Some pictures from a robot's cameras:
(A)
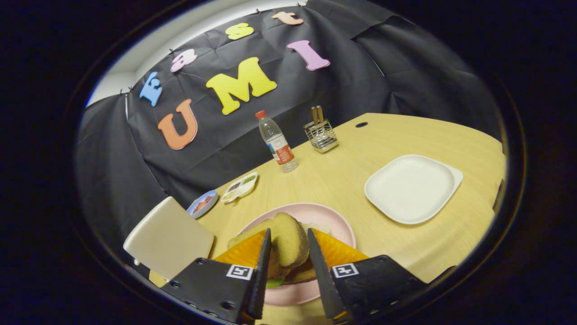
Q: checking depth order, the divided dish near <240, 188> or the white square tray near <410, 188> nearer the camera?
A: white square tray
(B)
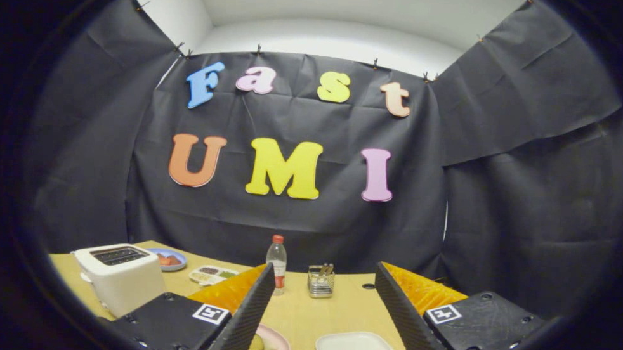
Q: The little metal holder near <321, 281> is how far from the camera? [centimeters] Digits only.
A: 54.5
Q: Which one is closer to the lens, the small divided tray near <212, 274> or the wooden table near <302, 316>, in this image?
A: wooden table
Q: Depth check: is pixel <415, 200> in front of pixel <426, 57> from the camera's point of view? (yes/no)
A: Yes
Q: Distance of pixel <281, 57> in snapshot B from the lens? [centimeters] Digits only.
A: 110.6
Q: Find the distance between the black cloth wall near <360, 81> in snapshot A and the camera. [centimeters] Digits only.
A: 70.7
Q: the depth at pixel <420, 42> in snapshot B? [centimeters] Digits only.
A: 122.5
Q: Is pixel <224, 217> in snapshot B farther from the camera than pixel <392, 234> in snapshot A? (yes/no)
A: Yes
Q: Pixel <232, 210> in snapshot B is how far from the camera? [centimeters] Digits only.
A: 93.7
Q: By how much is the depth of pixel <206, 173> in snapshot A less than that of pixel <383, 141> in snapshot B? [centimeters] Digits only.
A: 25.0
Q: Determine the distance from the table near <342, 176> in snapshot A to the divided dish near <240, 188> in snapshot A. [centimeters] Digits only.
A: 37.8
